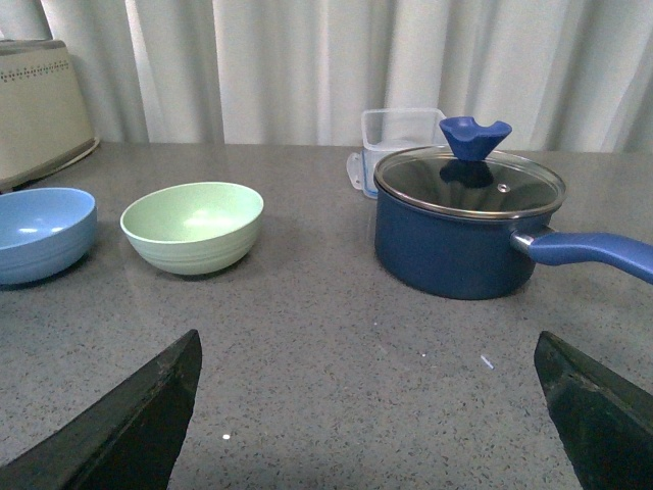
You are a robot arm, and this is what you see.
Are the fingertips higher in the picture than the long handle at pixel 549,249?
No.

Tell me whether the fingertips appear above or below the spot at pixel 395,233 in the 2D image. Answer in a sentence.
In the 2D image, the fingertips are below the spot at pixel 395,233.

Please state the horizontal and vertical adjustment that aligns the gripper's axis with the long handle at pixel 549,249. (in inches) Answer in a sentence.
In the gripper's frame, pointing the fingers straight at the long handle at pixel 549,249 calls for a shift of 6 inches to the right and 3 inches down.

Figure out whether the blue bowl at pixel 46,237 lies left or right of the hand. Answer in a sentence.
The blue bowl at pixel 46,237 lies to the gripper's left.

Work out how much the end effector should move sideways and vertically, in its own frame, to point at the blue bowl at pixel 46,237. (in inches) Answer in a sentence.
To center the blue bowl at pixel 46,237 on the tool axis, the gripper moves 10 inches to the left and 4 inches down.

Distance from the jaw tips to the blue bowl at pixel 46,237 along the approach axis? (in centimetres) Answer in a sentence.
Ignoring sideways offset, the blue bowl at pixel 46,237 is ahead of the fingertips along the gripper's axis by 23 centimetres.

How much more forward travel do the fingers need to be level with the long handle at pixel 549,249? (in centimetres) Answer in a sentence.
Ignoring sideways offset, the long handle at pixel 549,249 is ahead of the fingertips along the gripper's axis by 18 centimetres.

